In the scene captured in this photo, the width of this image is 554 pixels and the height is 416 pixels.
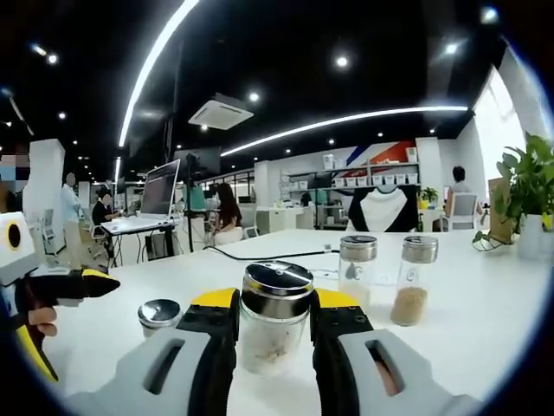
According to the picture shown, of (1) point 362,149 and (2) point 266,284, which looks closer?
(2) point 266,284

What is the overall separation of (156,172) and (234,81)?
2.508 meters

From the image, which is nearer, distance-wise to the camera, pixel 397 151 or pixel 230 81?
pixel 230 81

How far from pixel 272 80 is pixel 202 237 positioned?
8.551 ft

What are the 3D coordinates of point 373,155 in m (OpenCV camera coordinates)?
(2.804, -1.490, 4.547)

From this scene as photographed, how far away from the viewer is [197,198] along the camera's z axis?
6.012 feet

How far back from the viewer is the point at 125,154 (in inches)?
152.71

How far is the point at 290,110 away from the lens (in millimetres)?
3514

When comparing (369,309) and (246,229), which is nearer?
(369,309)

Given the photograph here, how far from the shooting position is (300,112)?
3.584 metres

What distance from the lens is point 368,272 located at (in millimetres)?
210

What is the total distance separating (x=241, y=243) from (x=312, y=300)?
69.6 centimetres

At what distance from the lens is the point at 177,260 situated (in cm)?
52.4

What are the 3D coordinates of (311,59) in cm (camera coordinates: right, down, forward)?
(51.0, -211.2, 193.6)

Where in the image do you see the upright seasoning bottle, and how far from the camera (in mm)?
[276,316], 90 mm

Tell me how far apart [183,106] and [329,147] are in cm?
424.9

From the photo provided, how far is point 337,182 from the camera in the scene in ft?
16.575

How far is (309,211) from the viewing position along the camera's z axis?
4.297 meters
